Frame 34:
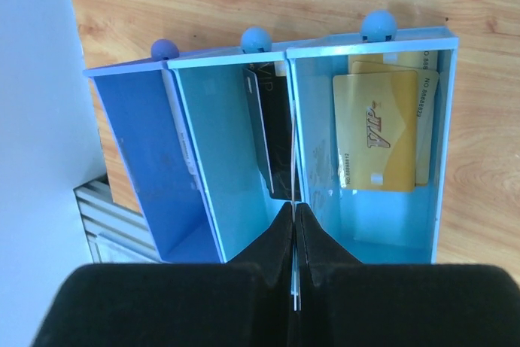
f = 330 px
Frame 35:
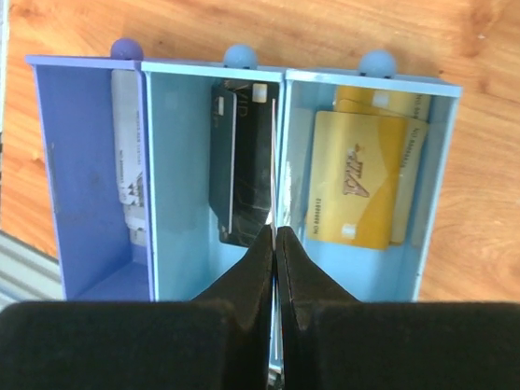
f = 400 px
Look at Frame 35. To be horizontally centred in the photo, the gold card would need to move left.
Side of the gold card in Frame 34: right.
